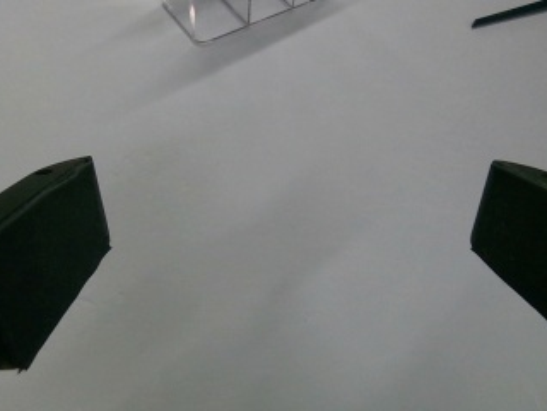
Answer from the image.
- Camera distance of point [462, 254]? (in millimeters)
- Depth: 207 mm.
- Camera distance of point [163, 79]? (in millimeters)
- Depth: 246 mm.
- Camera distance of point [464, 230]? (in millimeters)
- Depth: 214 mm.
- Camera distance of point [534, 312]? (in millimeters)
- Depth: 196 mm.
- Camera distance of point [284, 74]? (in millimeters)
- Depth: 258 mm.
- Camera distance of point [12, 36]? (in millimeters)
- Depth: 250 mm.
